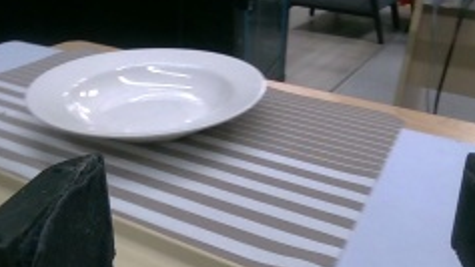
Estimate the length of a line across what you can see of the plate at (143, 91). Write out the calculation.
Real span ≈ 20.3 cm
Edges: (27, 95), (263, 95)
Span in pixels = 263 - 27 = 236 px
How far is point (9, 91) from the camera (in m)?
0.465
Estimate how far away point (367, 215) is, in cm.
30.2
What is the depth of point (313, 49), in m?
2.982
